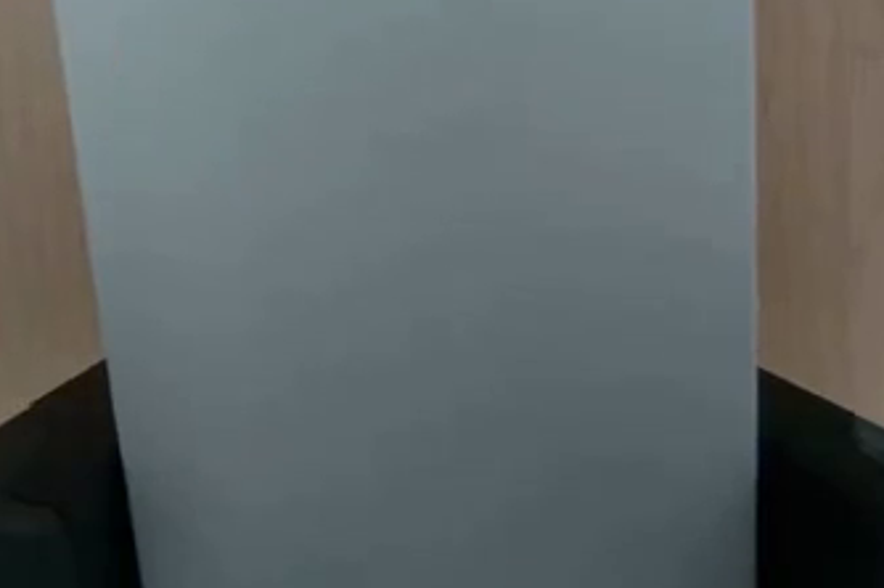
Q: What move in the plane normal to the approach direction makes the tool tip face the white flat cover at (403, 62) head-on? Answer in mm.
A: 5 mm left and 43 mm up should do it.
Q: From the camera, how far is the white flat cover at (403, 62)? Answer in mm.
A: Close to 62 mm.
